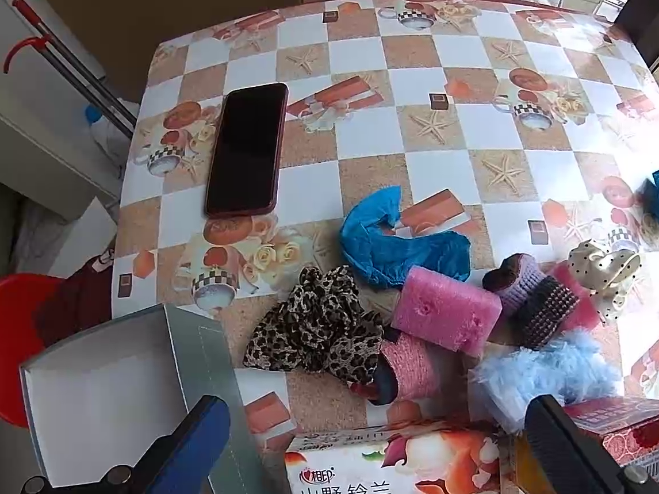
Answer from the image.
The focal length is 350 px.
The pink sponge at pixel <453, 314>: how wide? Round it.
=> 5 cm
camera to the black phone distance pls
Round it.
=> 33 cm
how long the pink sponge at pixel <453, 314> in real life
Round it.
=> 7 cm
